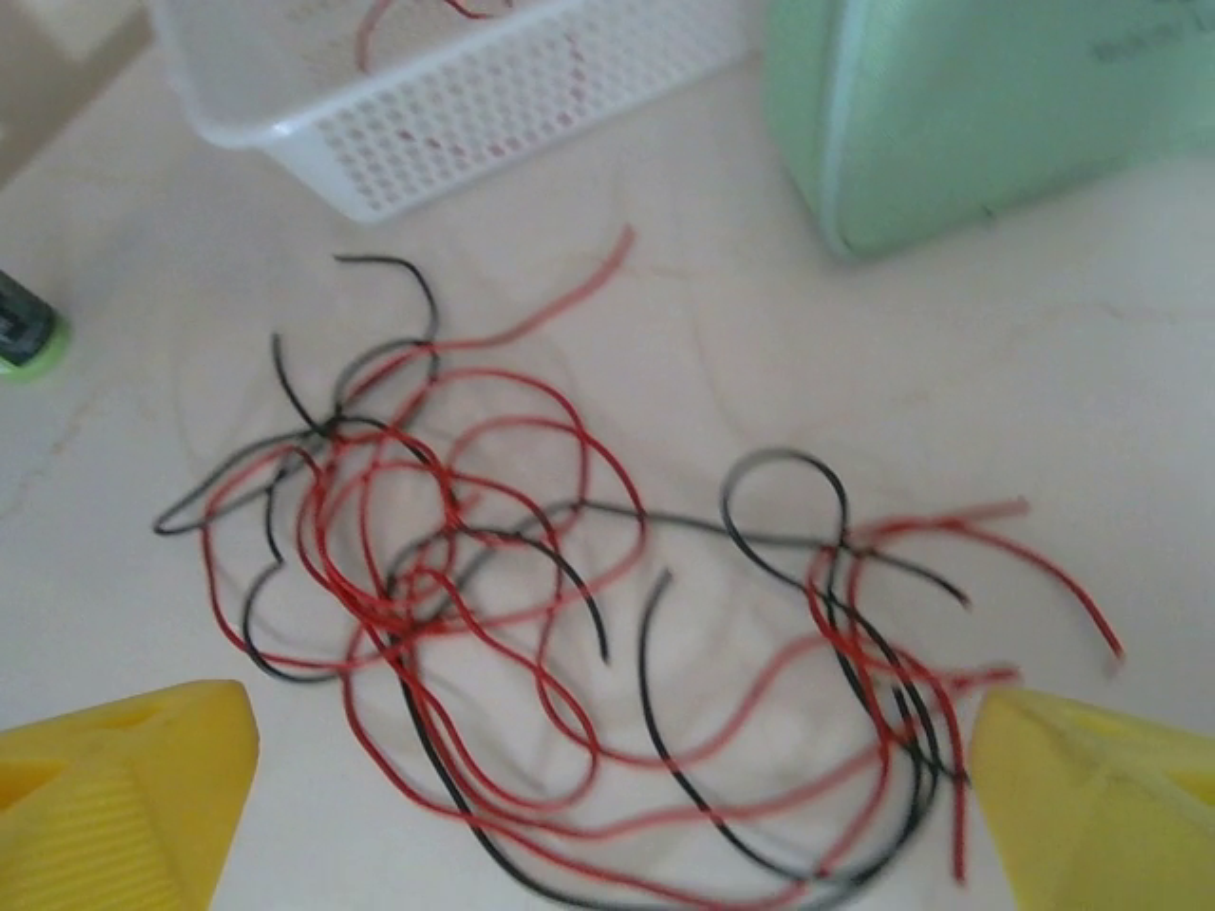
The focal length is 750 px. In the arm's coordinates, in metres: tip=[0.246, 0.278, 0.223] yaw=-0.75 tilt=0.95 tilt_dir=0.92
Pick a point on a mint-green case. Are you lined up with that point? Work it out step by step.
Mint-green case: pixel (925, 114)
Spot straight below the gripper: (690, 797)
Offset right in the picture ~ 0.105 m
Offset up in the picture ~ 0.234 m
Picture right, in the arm's axes = (cos(yaw), sin(yaw)) = (cos(-0.75), sin(-0.75)) = (0.732, -0.682)
Picture up, in the arm's axes = (-sin(yaw), cos(yaw)) = (0.682, 0.732)
Move = offset right * picture right + offset up * picture up = 0.105 * (0.732, -0.682) + 0.234 * (0.682, 0.732) = (0.236, 0.100) m
Target = tip + move = (0.246, 0.278) + (0.236, 0.100) = (0.482, 0.378) m
Distance to move = sqrt(0.236**2 + 0.100**2) = 0.256 m
Lined up (within 0.02 m)? 0.256 >= 0.02, so no
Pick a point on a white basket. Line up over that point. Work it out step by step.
White basket: pixel (462, 95)
Spot straight below the gripper: (690, 797)
Offset right in the picture ~ -0.091 m
Offset up in the picture ~ 0.302 m
Picture right, in the arm's axes = (cos(yaw), sin(yaw)) = (cos(-0.75), sin(-0.75)) = (0.732, -0.682)
Picture up, in the arm's axes = (-sin(yaw), cos(yaw)) = (0.682, 0.732)
Move = offset right * picture right + offset up * picture up = -0.091 * (0.732, -0.682) + 0.302 * (0.682, 0.732) = (0.139, 0.283) m
Target = tip + move = (0.246, 0.278) + (0.139, 0.283) = (0.385, 0.561) m
Distance to move = sqrt(0.139**2 + 0.283**2) = 0.315 m
Lined up to begin with (within 0.02 m)? 0.315 >= 0.02, so no
